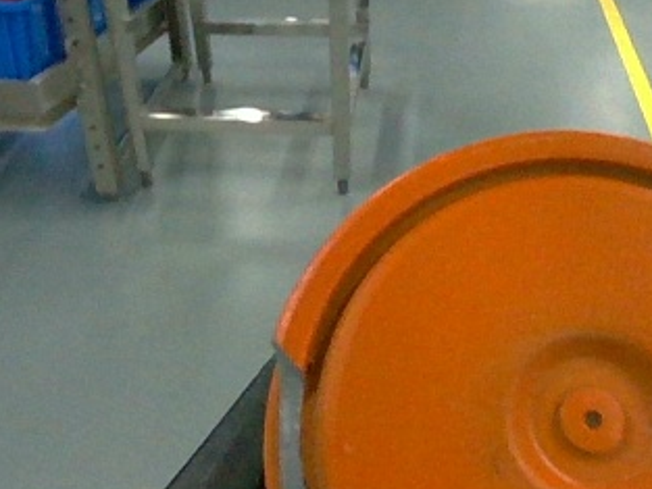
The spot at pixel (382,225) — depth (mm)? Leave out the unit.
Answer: 70
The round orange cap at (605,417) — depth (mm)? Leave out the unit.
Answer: 67
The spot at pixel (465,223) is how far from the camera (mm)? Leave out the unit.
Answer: 68
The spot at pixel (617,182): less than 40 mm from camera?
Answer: no
